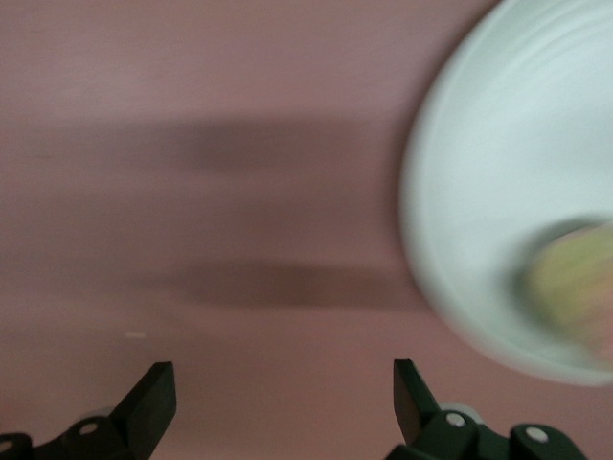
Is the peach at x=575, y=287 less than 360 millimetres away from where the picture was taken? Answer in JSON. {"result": true}
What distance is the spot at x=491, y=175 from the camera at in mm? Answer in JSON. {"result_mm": 205}
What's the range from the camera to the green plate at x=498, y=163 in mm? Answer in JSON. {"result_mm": 203}
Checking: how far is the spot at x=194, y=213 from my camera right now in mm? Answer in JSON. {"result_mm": 239}
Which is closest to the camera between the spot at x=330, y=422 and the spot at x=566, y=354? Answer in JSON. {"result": "spot at x=566, y=354"}
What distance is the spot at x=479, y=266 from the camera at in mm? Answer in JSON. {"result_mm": 218}
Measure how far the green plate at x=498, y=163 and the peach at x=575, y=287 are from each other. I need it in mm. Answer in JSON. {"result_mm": 77}
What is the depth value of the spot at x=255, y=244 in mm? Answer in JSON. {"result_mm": 240}
